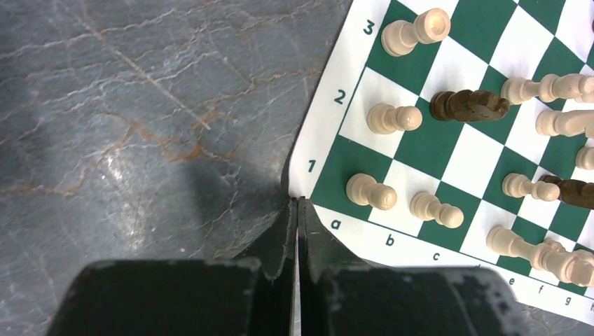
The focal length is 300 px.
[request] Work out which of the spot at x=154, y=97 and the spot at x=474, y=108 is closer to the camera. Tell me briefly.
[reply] Closer: the spot at x=154, y=97
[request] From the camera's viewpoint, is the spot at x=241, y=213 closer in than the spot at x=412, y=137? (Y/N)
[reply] Y
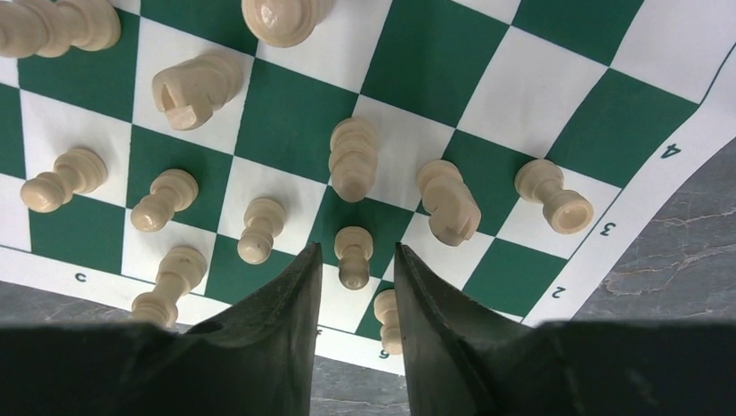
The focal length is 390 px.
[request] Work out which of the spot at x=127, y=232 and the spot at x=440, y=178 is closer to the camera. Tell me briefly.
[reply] Closer: the spot at x=440, y=178
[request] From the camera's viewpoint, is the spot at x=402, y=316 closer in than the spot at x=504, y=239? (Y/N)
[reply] Y
